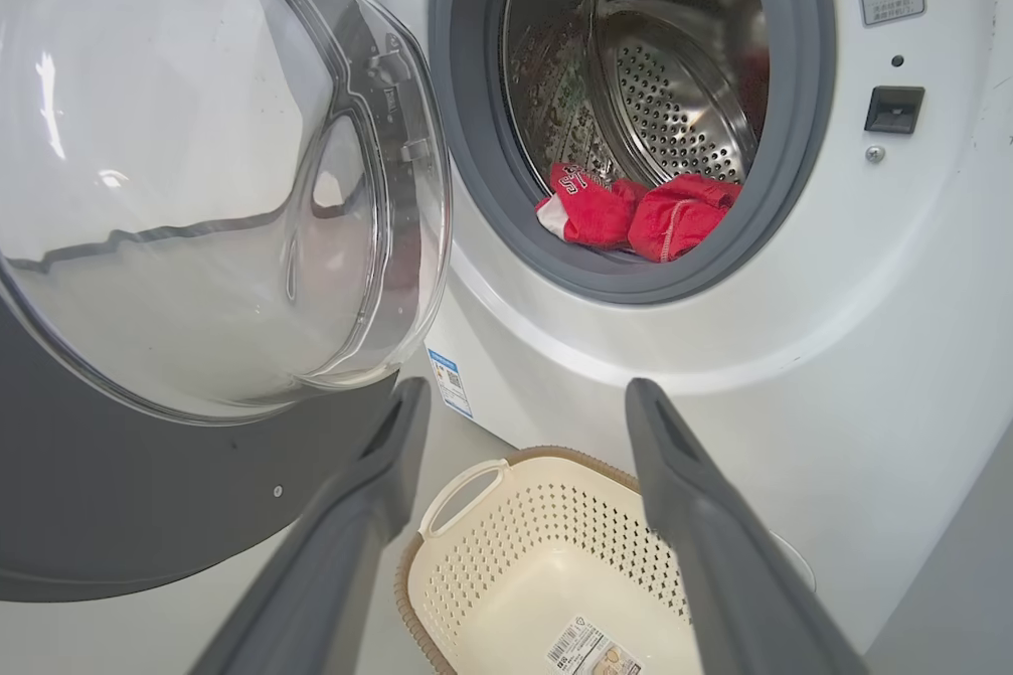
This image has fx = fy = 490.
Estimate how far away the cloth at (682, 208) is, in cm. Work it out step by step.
Physical span ≈ 8.6 cm
Endpoints: (638, 253), (712, 179)
Span in pixels = sqrt((712 - 638)^2 + (253 - 179)^2) = 105 px
Depth = focal length * physical span / span in pixels = 490 * 8.6 / 105 = 40.1 cm
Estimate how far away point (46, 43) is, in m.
0.17
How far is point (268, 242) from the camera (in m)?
0.23
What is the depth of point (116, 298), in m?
0.20
